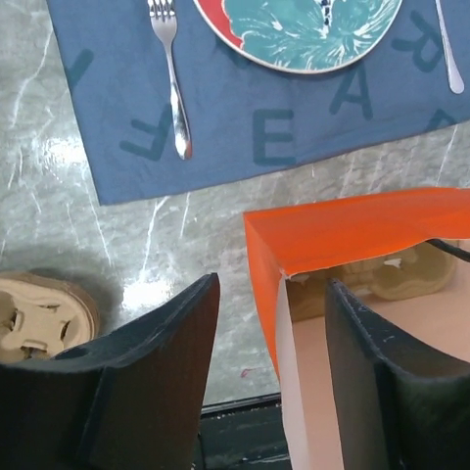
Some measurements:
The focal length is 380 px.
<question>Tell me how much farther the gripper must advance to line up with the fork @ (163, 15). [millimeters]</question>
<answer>The axial distance from the jaws to the fork @ (163, 15) is 301 millimeters.</answer>
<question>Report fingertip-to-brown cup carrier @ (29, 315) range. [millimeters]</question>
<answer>From the end effector fingertips to the brown cup carrier @ (29, 315) it is 313 millimeters.</answer>
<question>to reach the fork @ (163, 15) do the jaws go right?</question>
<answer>No.</answer>
